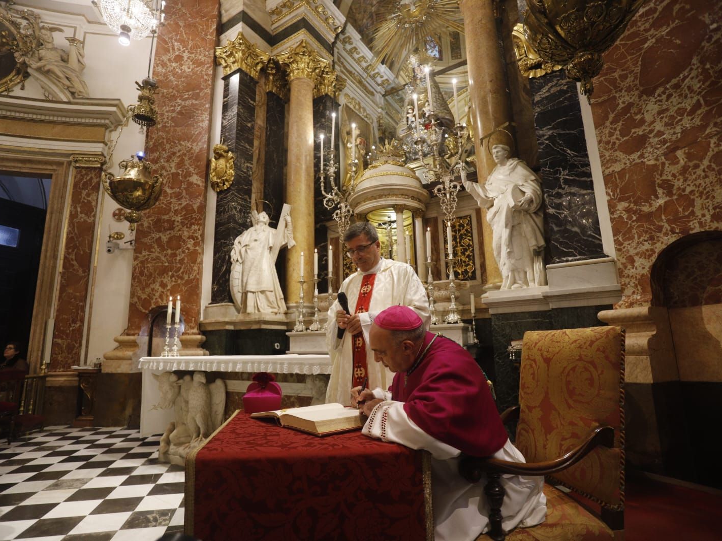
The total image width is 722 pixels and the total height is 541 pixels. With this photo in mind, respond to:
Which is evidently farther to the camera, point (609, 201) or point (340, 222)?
point (340, 222)

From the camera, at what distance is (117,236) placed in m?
7.18

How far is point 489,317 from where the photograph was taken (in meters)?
5.15

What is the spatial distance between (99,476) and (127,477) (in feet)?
1.06

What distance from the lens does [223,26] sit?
25.3 feet

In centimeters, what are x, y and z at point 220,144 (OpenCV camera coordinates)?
(-257, -230, 704)

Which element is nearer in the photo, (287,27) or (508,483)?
(508,483)

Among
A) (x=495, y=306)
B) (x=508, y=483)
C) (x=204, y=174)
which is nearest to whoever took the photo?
(x=508, y=483)

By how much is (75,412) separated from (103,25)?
8.29m

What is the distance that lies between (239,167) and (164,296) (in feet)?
8.69

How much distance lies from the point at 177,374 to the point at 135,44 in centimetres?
791

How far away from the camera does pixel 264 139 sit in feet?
24.9

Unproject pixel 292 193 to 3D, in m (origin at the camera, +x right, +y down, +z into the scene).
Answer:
(-1.29, -1.44, 7.24)

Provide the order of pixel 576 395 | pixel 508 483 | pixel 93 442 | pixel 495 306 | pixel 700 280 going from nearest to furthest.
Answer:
pixel 508 483 → pixel 576 395 → pixel 700 280 → pixel 495 306 → pixel 93 442

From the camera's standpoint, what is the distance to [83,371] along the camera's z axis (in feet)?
22.4

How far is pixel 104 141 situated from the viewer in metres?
8.12

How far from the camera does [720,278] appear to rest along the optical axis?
300 centimetres

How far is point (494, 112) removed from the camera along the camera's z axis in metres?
4.89

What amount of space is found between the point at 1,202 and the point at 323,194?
976 cm

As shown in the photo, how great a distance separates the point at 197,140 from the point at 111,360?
4250 millimetres

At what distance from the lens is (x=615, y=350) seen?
1719 mm

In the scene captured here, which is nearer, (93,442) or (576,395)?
(576,395)

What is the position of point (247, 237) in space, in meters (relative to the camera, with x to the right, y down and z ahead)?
(-1.94, -0.56, 6.60)
